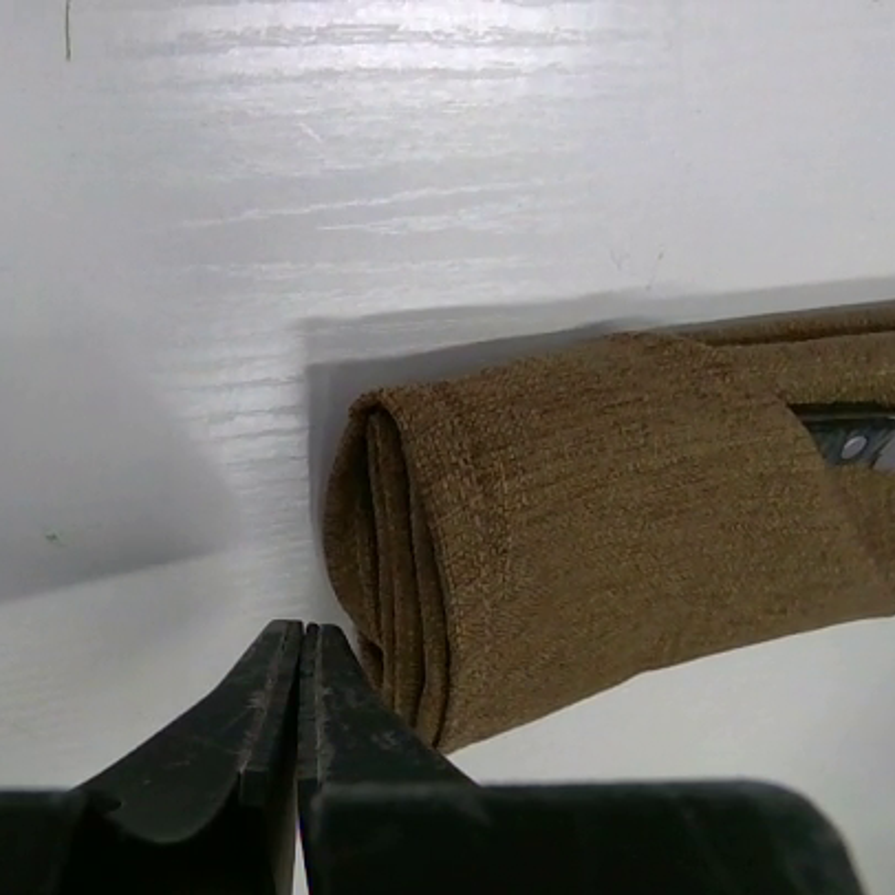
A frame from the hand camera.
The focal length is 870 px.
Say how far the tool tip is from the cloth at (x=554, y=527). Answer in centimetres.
5.0
